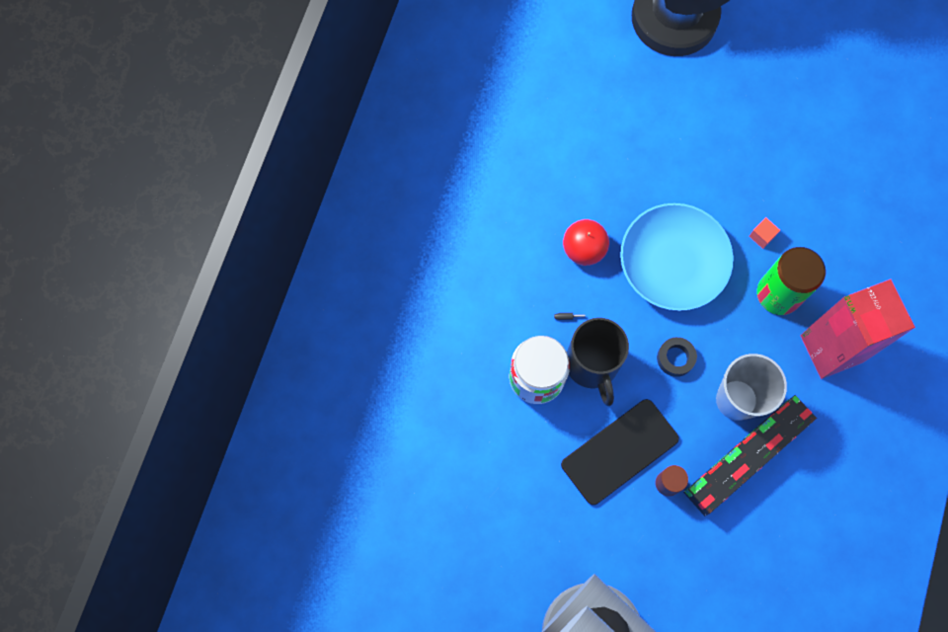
What's the distance from my viewpoint to the can at pixel (791, 280)? Answer in m.
1.58 meters

What's the distance from my viewpoint to the box at pixel (857, 329)? Answer in m.
1.49 meters

What's the distance from my viewpoint to the jar at pixel (539, 369)? Answer in m.
1.56 meters

